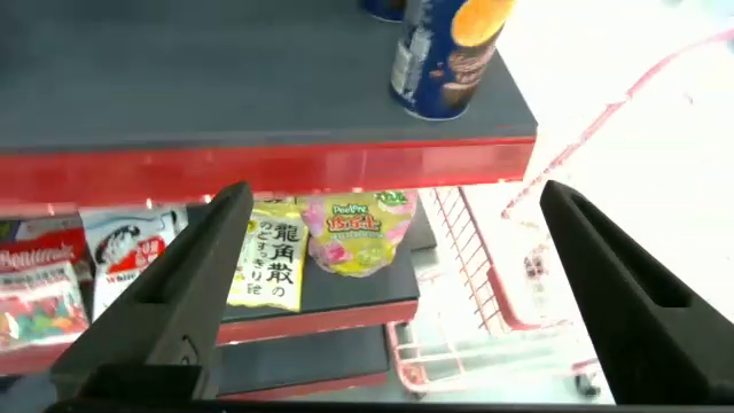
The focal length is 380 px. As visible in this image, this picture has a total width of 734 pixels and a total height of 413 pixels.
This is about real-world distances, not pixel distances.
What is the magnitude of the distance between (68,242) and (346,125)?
54.2cm

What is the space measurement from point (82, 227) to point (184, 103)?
46.6 centimetres

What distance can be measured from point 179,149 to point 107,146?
0.043 meters

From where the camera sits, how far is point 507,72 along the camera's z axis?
13.19 inches

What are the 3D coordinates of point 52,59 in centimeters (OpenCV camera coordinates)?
(-23.5, -11.0, 28.3)

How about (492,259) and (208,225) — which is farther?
(492,259)

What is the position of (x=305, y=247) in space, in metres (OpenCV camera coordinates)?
(-0.103, 0.070, 0.645)

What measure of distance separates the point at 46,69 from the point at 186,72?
0.096 meters

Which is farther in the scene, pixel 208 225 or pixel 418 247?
pixel 418 247

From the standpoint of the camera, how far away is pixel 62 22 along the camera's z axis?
12.12 inches

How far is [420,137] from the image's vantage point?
0.282 metres

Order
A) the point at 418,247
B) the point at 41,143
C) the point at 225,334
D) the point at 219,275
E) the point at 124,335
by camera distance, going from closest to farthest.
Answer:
the point at 124,335 → the point at 219,275 → the point at 41,143 → the point at 225,334 → the point at 418,247

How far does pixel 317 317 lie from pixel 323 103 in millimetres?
425

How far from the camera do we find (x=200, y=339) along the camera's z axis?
8.8cm

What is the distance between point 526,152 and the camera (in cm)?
30.6

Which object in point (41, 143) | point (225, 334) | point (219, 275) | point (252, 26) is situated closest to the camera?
point (219, 275)

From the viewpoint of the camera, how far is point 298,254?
63.5cm

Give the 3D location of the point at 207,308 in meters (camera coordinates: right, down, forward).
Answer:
(-0.038, 0.025, 0.092)

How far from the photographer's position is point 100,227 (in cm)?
58.4

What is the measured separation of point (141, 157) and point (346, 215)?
0.325 meters

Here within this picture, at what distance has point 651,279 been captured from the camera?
0.284 feet

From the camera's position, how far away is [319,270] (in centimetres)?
64.4

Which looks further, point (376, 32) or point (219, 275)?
point (376, 32)
